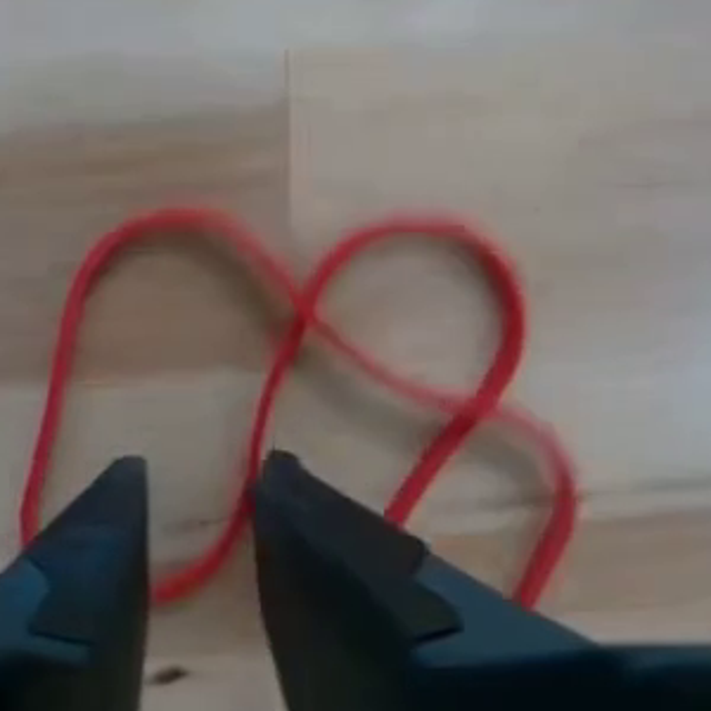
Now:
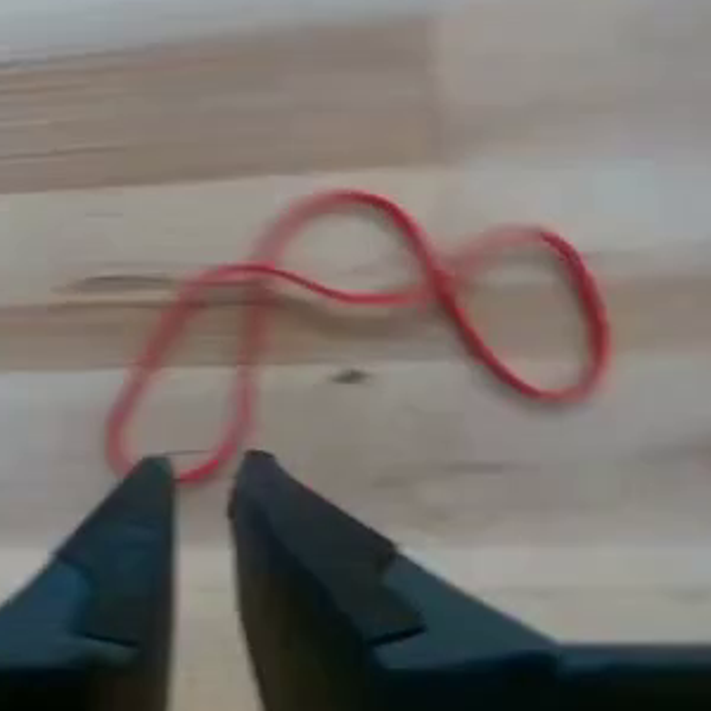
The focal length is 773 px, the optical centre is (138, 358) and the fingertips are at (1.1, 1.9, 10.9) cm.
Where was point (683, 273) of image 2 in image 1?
[642, 520]
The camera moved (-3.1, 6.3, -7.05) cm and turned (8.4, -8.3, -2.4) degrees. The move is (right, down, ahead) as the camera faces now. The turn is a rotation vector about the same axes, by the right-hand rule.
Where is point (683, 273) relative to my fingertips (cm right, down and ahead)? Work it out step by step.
Same point in image 1: (642, 520)
Lens distortion: small
With the camera's turn undone = (642, 520) rotated by (-8.4, 8.3, 2.4) degrees = (840, 699)
Parallax in y = 699 - 273 = 426 px
Pixels from centre = 699 - 358 = 341 px
Depth = (focal length · move down - pixels from centre · move ahead) / parallax = (773 · 6.3 - 341 · (-7.05)) / 426 = (4869.9 - (-2404.05)) / 426 = 7273.95 / 426 = 17.1 cm
Right of the camera = (x - centre x) · depth / focal length = (683 - 138) · 17.1 / 773 = 12.1 cm
Down from the camera = (y - centre y) · depth / focal length = (273 - 358) · 17.1 / 773 = -1.9 cm
Offset = (right, down, depth) - fingertips = (12.1, -1.9, 17.1) - (1.1, 1.9, 10.9) = (11.0, -3.8, 6.2) cm
Between the fingers? no
